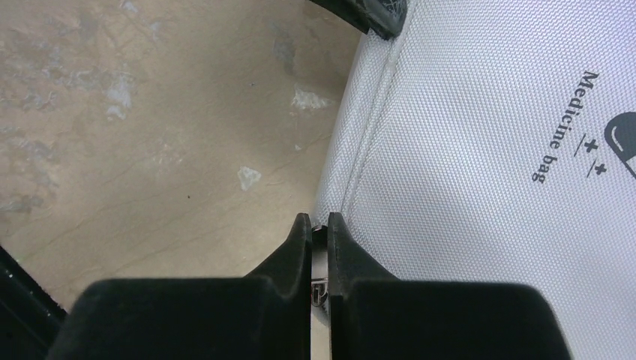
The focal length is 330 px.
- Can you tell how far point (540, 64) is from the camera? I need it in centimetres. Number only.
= 14.1
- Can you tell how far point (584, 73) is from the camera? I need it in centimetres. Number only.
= 13.8
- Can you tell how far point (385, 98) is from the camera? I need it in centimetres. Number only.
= 15.3
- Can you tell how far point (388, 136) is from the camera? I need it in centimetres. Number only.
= 15.4
